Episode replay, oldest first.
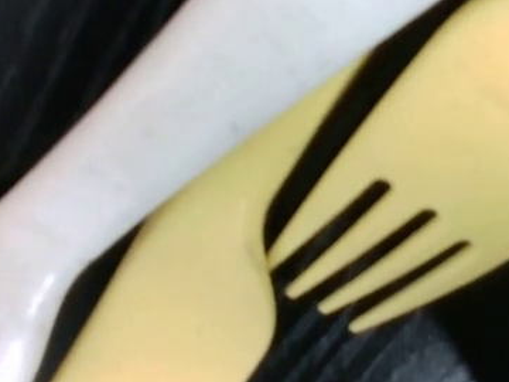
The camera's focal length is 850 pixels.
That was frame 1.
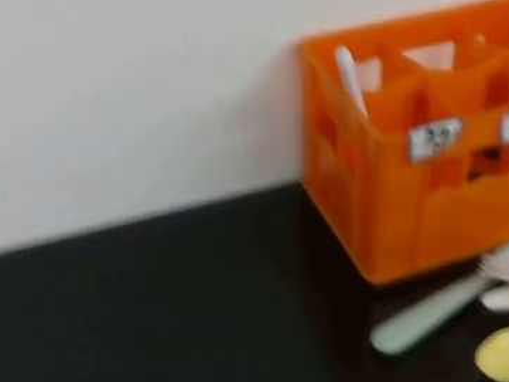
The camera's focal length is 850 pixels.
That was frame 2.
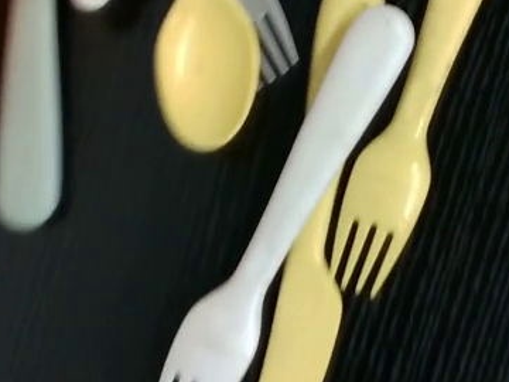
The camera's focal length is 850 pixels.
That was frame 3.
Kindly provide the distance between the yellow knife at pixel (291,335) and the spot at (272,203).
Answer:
46 millimetres
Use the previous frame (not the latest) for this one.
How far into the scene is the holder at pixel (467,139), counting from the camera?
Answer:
511 millimetres
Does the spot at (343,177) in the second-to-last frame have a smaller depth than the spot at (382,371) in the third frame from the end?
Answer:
no
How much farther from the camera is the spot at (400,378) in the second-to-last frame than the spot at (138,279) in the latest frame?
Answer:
208 millimetres
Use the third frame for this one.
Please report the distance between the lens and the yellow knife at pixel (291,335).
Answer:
289 millimetres
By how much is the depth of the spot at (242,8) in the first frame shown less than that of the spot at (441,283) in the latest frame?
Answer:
222 millimetres
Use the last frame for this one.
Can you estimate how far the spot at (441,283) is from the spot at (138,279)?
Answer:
105 millimetres
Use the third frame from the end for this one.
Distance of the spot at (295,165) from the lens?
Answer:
74 millimetres
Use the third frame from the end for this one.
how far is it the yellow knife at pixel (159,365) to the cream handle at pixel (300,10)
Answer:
40 millimetres
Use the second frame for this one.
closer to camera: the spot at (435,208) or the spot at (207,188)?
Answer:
the spot at (435,208)
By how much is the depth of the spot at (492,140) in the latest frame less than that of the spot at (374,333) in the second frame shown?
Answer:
248 millimetres
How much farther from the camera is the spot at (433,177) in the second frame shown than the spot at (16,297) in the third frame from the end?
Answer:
461 millimetres
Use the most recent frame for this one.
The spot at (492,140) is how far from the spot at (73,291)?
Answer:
154 millimetres
